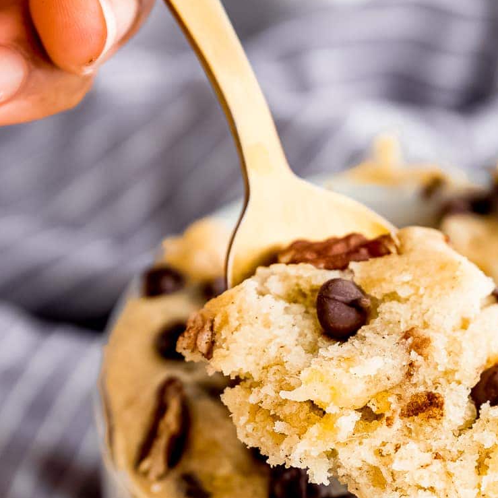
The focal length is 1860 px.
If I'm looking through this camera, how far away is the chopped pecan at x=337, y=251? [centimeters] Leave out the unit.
26.7
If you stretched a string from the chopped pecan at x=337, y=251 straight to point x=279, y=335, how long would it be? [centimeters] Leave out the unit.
2.3
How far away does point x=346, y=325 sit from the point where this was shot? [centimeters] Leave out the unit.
24.9
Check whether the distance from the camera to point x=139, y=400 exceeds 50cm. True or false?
False.
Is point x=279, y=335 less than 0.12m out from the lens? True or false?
False.
